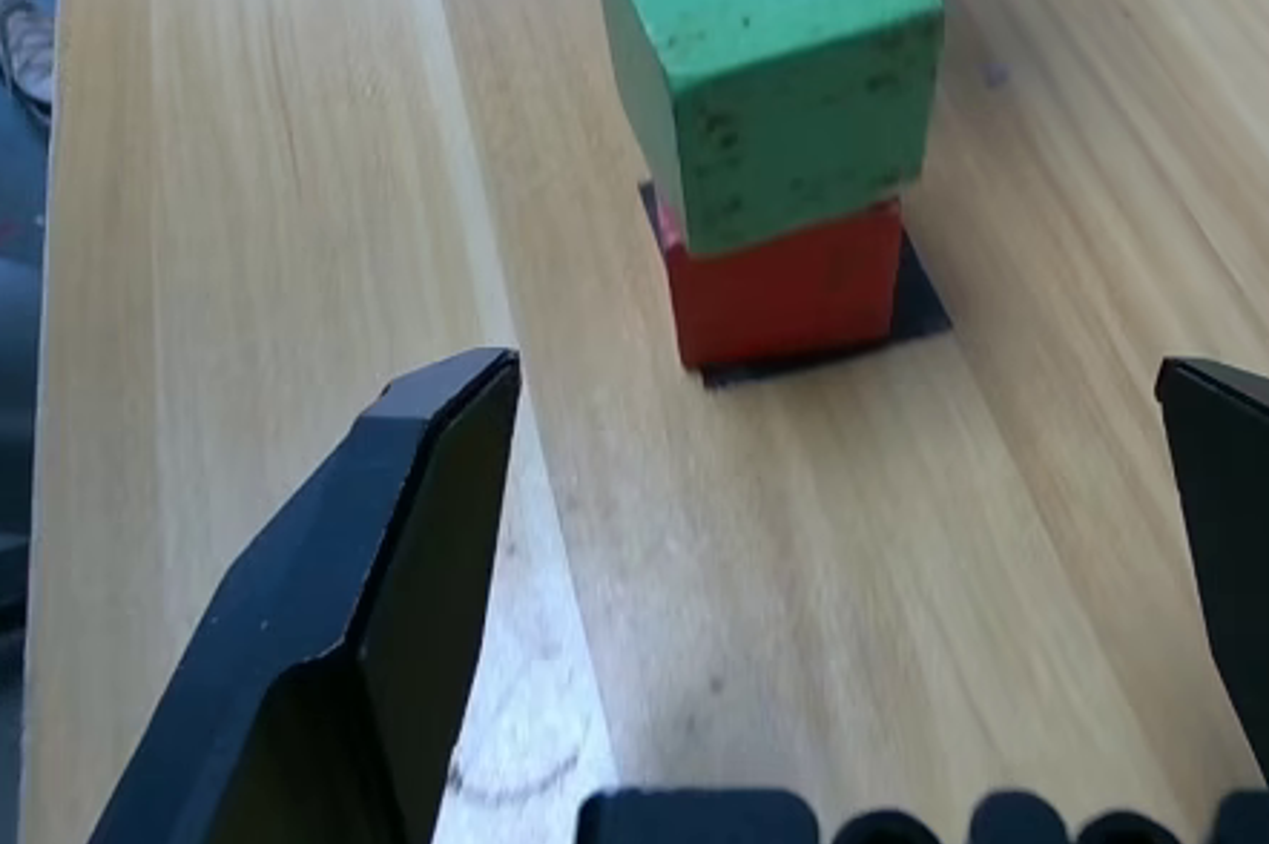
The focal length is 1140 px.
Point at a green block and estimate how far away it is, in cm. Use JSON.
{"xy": [768, 53], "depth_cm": 14.8}
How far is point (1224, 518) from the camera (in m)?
0.115
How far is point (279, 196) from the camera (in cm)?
24.6
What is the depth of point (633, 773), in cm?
17.6
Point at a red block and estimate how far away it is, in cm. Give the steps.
Position in the image: (790, 291)
Opposite edges: (668, 280), (895, 291)
Size in pixels = √((895 − 668)² + (291 − 280)²) = 227 px
Actual size ≈ 4.2 cm
Distance from the camera = focal length × actual size ÷ size in pixels = 1140 × 4.2 ÷ 227 = 21.1 cm
